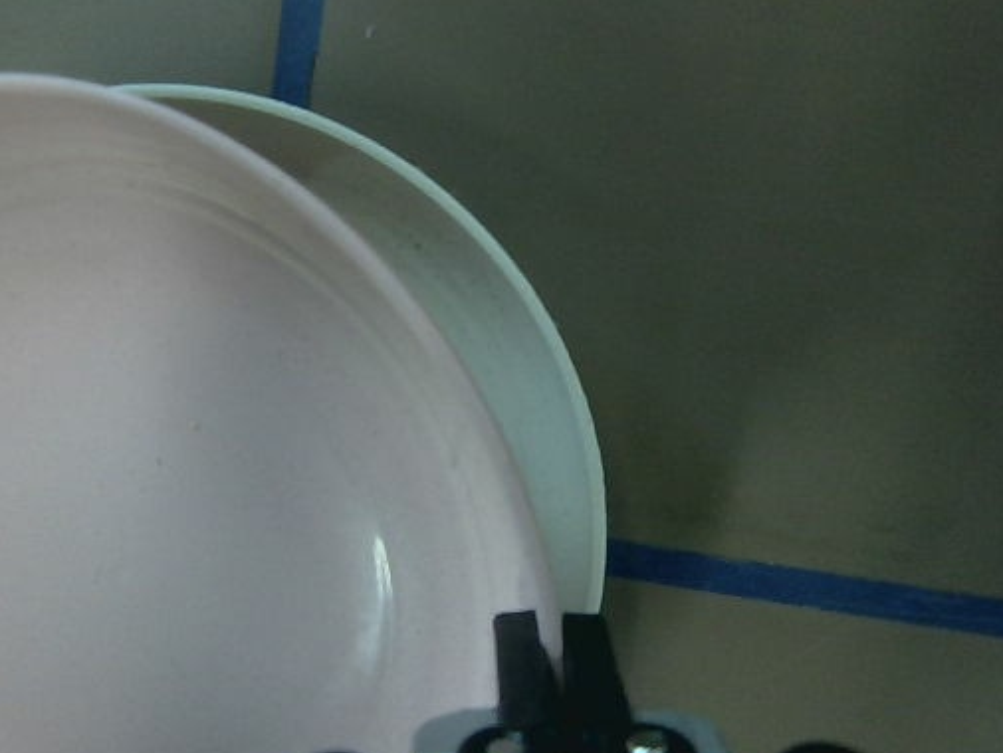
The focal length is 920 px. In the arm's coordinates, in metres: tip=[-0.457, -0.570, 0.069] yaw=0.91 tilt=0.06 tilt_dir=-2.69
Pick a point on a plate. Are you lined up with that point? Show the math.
Plate: at (187, 532)
Where the gripper would land: (544, 570)
Offset right in the image ≈ -0.074 m
Offset up in the image ≈ 0.017 m
Image right, in the arm's axes = (cos(yaw), sin(yaw)) = (cos(0.91), sin(0.91)) = (0.614, 0.790)
Image up, in the arm's axes = (-sin(yaw), cos(yaw)) = (-0.790, 0.614)
Move = offset right * image right + offset up * image up = -0.074 * (0.614, 0.790) + 0.017 * (-0.790, 0.614) = (-0.059, -0.048) m
Goal = tip + move = (-0.457, -0.570) + (-0.059, -0.048) = (-0.516, -0.618) m
Distance to move = sqrt((-0.059)^2 + (-0.048)^2) = 0.076 m
Lined up (within 0.02 m)? 0.076 >= 0.02, so no
